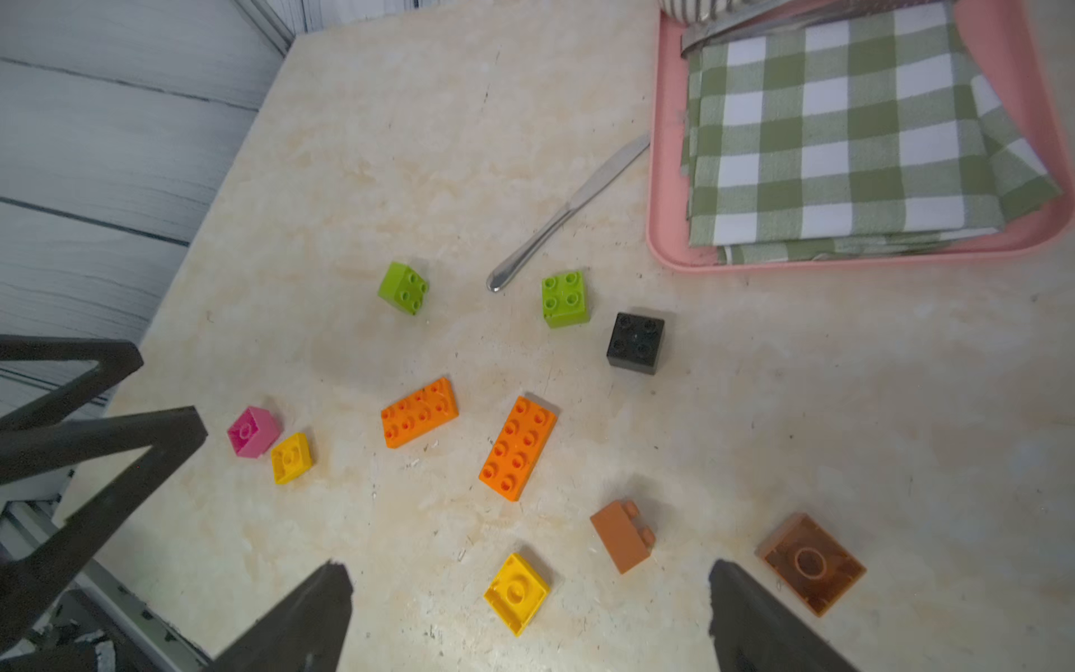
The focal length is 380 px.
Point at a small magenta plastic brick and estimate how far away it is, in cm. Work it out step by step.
Pixel: (253, 433)
Endpoints: (237, 419), (270, 447)
Span in the image = √((270 − 237)² + (447 − 419)²) = 43 px
Physical span ≈ 4.2 cm
Depth = focal length × physical span / span in the image = 380 × 4.2 / 43 = 37.1 cm
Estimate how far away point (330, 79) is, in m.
0.51
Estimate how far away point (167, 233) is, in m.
0.52
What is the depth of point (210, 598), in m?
0.33
